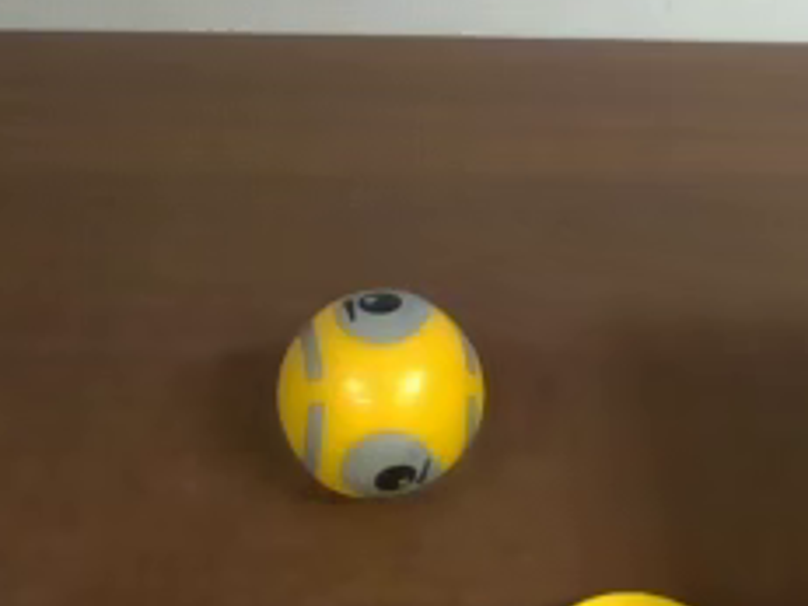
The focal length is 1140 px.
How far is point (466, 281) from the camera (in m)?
0.428
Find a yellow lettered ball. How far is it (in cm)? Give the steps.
Position in the image: (379, 390)
Edges: (306, 468), (452, 322)
Span in the image = √((452 − 306)² + (468 − 322)²) = 206 px
Real span ≈ 5.7 cm
Distance from the camera = focal length × real span ÷ span in the image = 1140 × 5.7 ÷ 206 = 31.5 cm
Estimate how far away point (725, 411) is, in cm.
37.2
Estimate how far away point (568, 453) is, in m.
0.353
